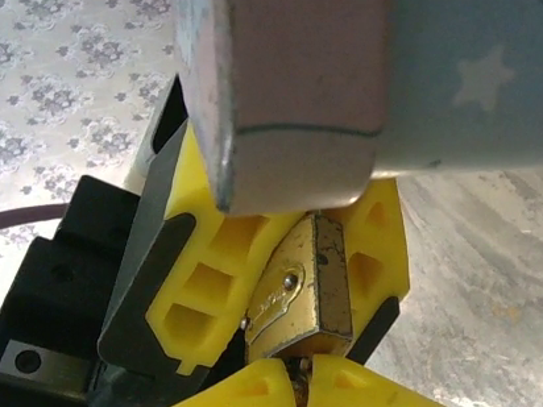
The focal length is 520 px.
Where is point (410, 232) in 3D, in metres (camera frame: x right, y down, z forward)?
(0.049, 0.010, 0.181)

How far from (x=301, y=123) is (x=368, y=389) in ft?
0.153

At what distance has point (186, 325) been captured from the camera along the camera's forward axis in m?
0.112

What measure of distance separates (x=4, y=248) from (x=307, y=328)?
682 millimetres

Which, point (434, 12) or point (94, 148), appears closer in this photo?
point (434, 12)

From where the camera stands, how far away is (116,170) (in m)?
0.692

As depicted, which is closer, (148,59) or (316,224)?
(316,224)

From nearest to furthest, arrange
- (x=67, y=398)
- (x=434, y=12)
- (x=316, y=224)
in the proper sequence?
1. (x=434, y=12)
2. (x=316, y=224)
3. (x=67, y=398)

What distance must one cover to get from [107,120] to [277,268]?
62.0 centimetres

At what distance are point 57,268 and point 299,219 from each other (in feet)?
0.250

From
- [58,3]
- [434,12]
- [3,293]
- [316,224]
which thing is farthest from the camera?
[3,293]

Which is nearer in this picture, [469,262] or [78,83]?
[469,262]

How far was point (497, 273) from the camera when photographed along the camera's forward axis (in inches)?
5.15

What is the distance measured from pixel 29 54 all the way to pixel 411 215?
604 mm

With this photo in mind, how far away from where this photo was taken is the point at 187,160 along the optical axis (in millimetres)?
107

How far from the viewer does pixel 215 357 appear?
0.379 ft

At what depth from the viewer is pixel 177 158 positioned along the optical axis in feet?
0.374

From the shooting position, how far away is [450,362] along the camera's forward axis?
160 millimetres

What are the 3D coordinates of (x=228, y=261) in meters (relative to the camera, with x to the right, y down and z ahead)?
(-0.009, 0.012, 0.105)

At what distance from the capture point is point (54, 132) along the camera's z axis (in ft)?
2.180

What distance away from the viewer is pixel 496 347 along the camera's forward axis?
13.4 cm

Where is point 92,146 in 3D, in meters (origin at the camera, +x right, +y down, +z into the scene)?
(-0.232, -0.074, 0.678)

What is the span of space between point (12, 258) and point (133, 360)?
0.647 metres
